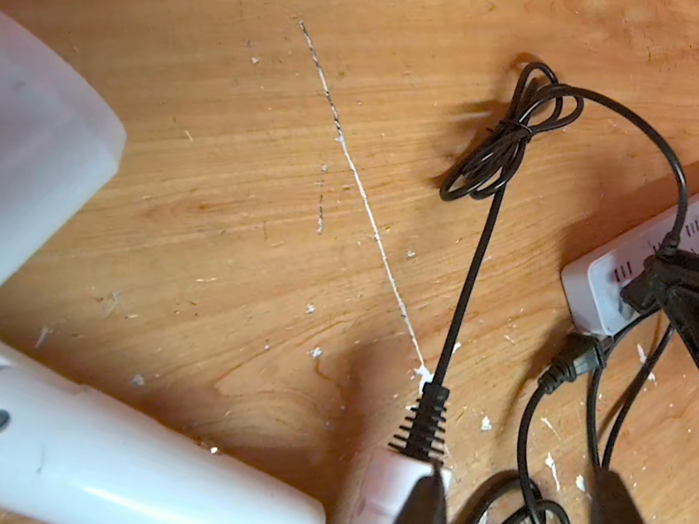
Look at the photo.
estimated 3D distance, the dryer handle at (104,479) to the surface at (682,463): 34 cm
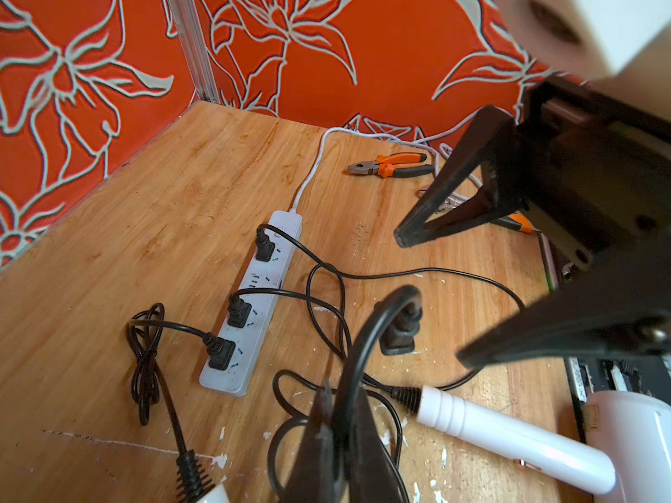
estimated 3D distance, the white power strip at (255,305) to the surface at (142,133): 45 cm
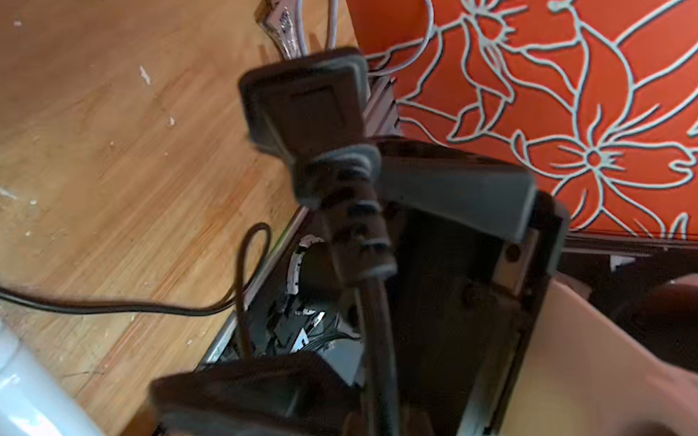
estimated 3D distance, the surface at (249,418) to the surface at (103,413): 20 cm
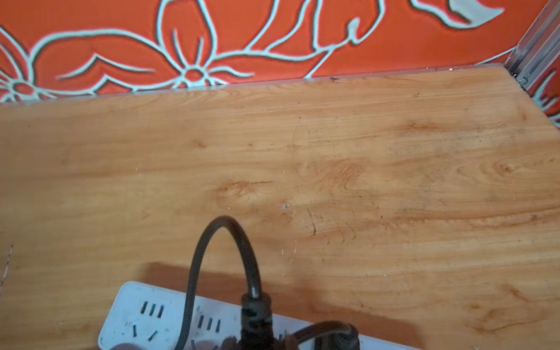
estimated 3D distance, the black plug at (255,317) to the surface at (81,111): 37 cm
